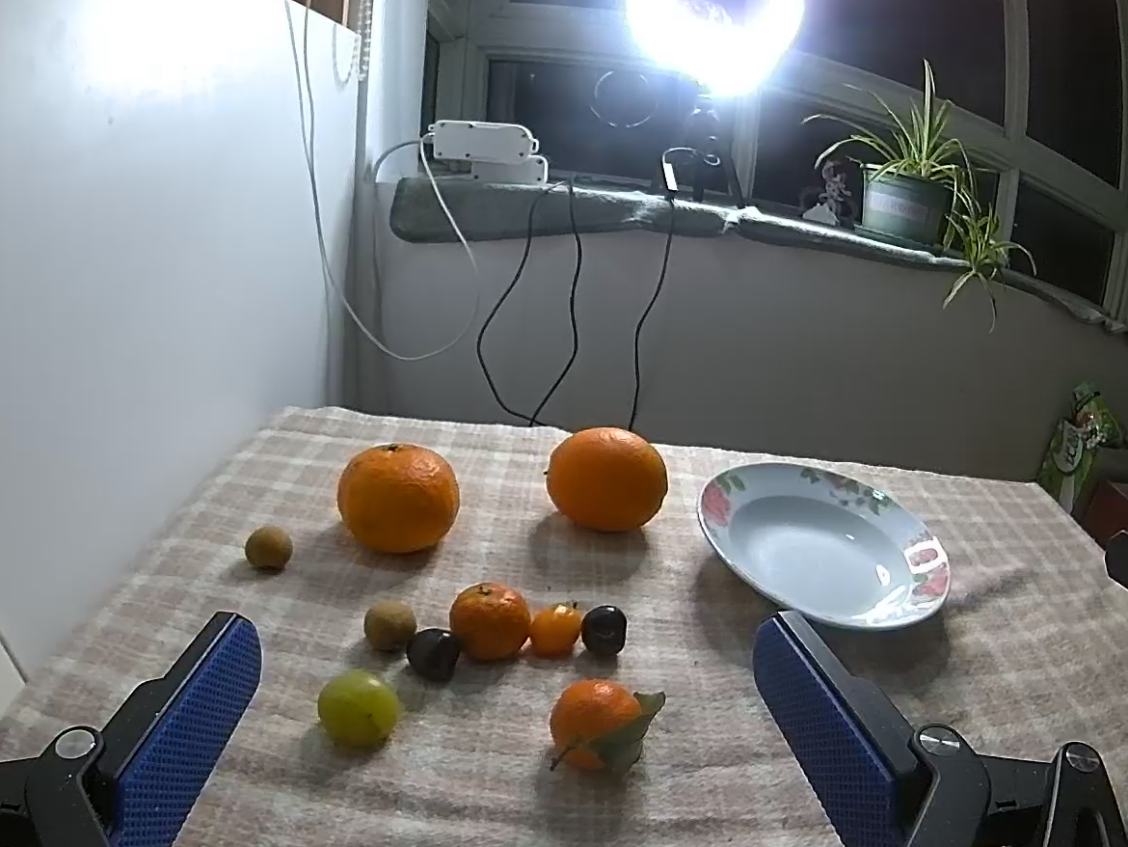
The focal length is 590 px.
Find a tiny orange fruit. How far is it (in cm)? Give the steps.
Location: (489, 614)
Endpoints: (449, 621), (529, 621)
Size in pixels = 529 - 449 = 80 px
True size ~ 3.8 cm
Distance = focal length * true size / size in pixels = 590 * 3.8 / 80 = 28.0 cm
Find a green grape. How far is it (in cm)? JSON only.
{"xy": [361, 706], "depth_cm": 21.9}
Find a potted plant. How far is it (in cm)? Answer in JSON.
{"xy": [912, 188], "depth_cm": 64.8}
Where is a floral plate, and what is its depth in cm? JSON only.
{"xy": [816, 541], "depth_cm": 36.9}
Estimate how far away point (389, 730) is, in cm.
22.6
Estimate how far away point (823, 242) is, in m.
0.663
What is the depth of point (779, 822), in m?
0.188
